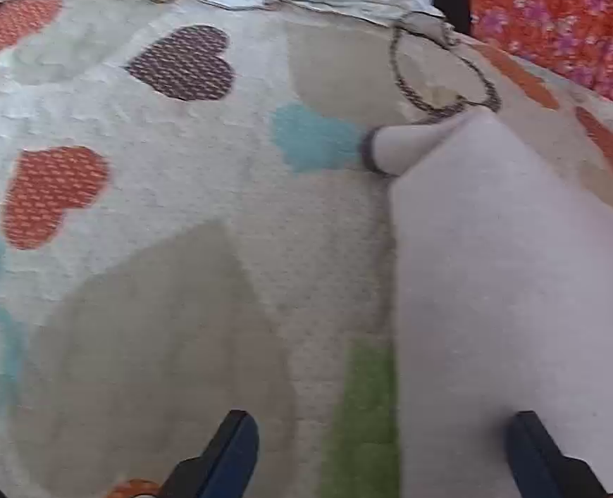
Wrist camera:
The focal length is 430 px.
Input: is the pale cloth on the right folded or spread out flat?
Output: folded over
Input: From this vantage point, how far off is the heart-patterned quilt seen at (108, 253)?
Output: About 172 mm.
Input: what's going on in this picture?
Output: a pale, folded piece of cloth lies on a light bedspread printed with hearts and other colorful shapes, with dark gripper tips at the bottom edge.
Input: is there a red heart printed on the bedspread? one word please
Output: yes
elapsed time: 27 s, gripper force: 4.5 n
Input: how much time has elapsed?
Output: 27 seconds have elapsed.
